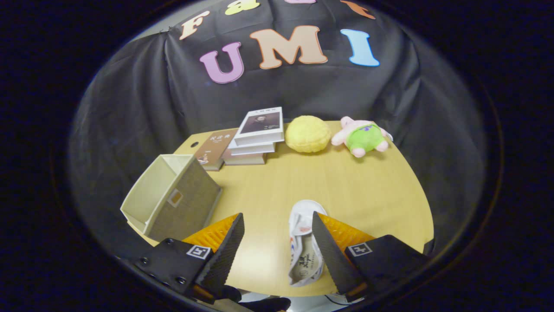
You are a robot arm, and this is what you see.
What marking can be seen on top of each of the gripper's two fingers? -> Each finger has a small square black-and-white marker on it.
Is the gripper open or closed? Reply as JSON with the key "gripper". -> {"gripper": "open"}
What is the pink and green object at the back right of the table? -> A plush toy
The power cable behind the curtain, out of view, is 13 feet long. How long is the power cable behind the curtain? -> 13 feet
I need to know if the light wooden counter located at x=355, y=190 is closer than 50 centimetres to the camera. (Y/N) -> Y
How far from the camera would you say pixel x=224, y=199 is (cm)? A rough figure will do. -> 41
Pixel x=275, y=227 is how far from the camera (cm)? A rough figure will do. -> 32
